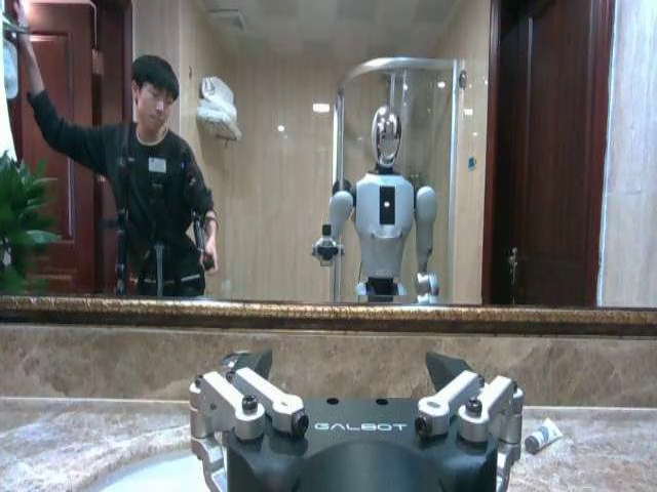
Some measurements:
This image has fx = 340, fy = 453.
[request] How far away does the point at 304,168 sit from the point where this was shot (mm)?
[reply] 1362 mm
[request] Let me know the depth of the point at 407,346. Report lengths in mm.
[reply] 399 mm
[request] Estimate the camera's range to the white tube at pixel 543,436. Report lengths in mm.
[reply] 335 mm
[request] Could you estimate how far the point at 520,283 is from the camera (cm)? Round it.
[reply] 85 cm
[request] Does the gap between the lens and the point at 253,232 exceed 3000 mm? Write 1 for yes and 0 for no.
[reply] 0
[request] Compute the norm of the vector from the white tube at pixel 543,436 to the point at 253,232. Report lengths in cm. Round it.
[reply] 114 cm
